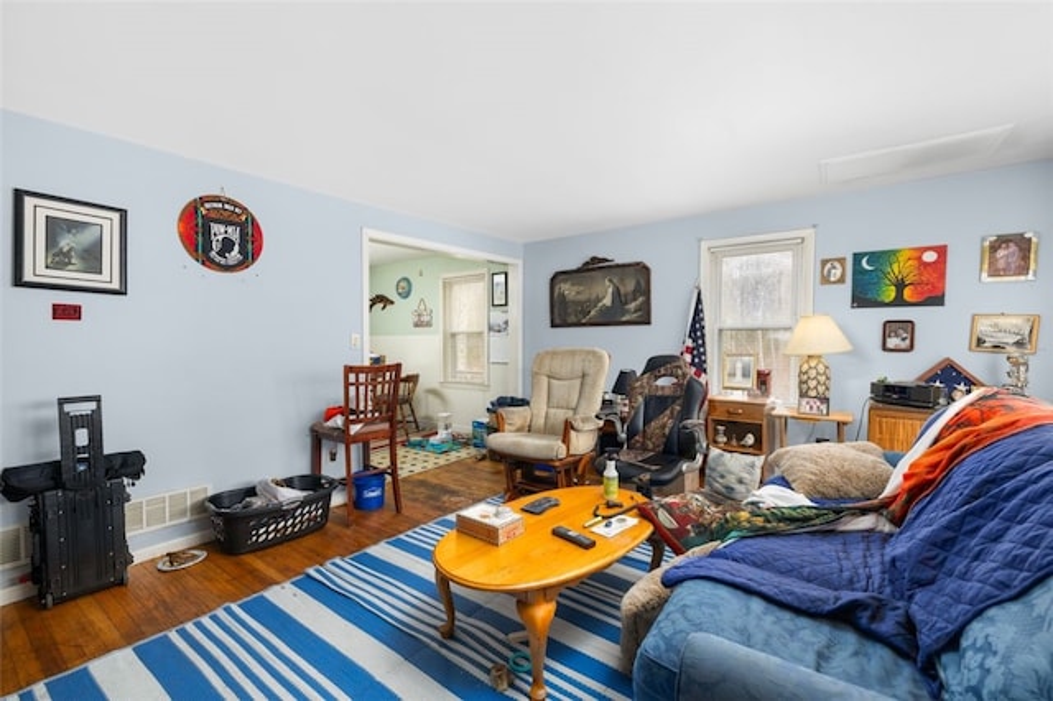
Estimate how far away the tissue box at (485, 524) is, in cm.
192.9
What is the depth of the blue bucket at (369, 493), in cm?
333.4
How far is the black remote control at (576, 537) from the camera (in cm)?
186.8
